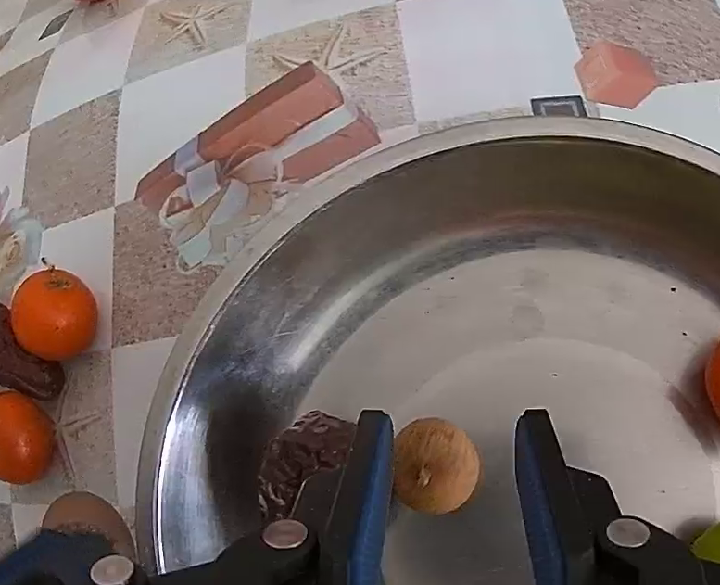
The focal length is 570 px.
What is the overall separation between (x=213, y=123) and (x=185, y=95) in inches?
0.95

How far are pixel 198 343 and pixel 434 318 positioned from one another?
7.0cm

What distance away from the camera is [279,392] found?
0.568ft

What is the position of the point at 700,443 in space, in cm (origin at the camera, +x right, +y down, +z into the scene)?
(9.7, 4.5, 14.0)

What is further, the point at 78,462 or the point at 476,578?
the point at 78,462

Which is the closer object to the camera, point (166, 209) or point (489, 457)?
point (489, 457)

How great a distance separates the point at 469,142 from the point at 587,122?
35 millimetres

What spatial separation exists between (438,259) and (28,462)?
16.5 centimetres

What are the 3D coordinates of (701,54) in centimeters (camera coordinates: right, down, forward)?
(12.2, -8.8, 16.8)

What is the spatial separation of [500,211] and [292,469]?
9.5 centimetres

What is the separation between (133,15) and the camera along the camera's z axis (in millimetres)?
256

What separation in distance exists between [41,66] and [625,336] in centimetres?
31.5

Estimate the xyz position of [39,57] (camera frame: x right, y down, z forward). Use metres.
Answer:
(-0.190, -0.131, 0.271)

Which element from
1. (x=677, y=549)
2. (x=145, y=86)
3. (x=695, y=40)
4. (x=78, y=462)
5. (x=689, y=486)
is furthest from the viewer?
(x=145, y=86)

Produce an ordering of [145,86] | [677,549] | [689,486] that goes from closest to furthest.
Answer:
1. [677,549]
2. [689,486]
3. [145,86]

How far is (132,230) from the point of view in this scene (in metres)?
0.213

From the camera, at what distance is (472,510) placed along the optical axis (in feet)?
0.504

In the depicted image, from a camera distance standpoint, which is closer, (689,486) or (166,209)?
(689,486)

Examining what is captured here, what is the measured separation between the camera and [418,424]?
0.146 m

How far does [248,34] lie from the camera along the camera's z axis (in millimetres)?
222

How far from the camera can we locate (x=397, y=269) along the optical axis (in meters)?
0.174

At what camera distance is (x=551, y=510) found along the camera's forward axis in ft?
0.269

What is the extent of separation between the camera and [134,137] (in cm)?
22.4
